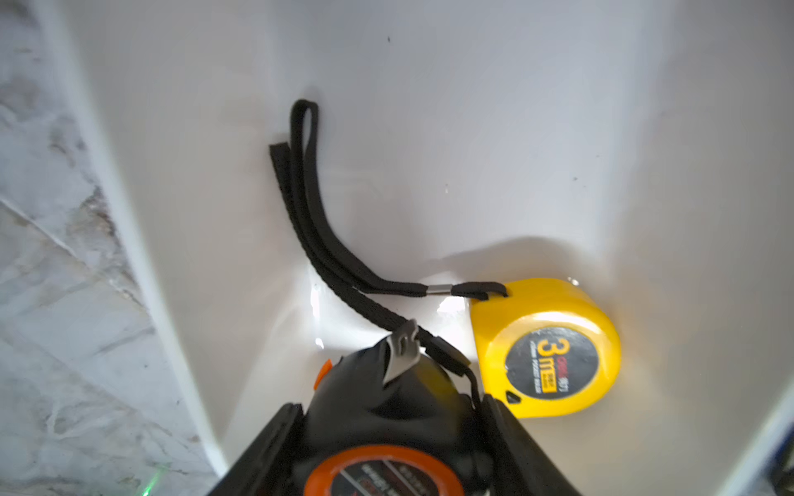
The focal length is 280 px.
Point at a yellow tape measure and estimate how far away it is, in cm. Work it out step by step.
Pixel: (547, 339)
Edge pixels: (479, 359), (617, 334)
Apparent span = sqrt((617 - 479)^2 + (359 - 334)^2) = 140 px
Real span: about 5.3 cm
Depth = focal length * real span / apparent span = 280 * 5.3 / 140 = 10.6 cm
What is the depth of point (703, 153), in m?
0.084
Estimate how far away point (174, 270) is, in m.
0.078
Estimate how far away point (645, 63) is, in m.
0.096
